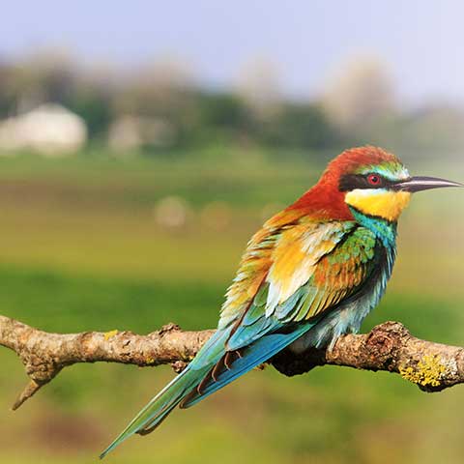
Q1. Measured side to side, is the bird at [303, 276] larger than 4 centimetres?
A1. Yes.

